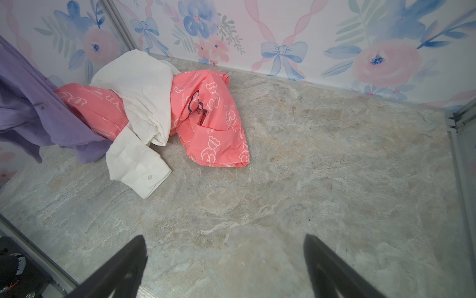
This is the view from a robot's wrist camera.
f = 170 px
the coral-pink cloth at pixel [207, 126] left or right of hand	Left
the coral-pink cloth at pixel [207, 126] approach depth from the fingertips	33.6 centimetres
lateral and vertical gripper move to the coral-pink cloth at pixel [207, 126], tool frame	4.2 centimetres to the left / 5.6 centimetres down
